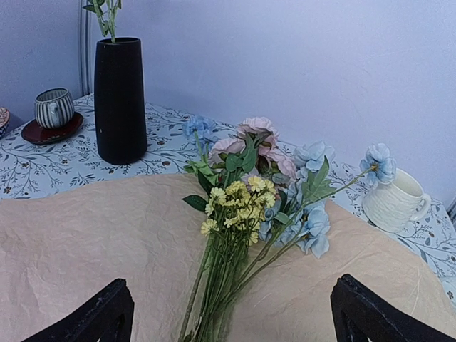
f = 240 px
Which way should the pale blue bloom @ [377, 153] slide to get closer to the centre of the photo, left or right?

left

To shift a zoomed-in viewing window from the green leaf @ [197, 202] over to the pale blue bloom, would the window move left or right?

right

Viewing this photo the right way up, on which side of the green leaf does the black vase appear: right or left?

left

